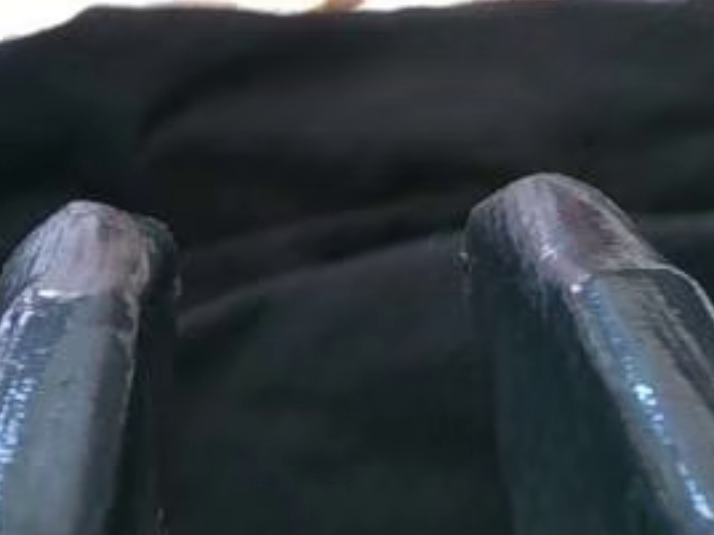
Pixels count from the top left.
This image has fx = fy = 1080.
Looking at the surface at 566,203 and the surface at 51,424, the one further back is the surface at 566,203.
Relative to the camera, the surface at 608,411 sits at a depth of 69 mm.
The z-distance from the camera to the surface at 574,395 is 73 mm.
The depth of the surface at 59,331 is 69 mm.
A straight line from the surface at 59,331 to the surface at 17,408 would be 7 mm long.
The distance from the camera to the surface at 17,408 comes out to 63 mm.
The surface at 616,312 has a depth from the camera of 72 mm.
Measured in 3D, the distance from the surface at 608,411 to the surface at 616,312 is 7 mm.
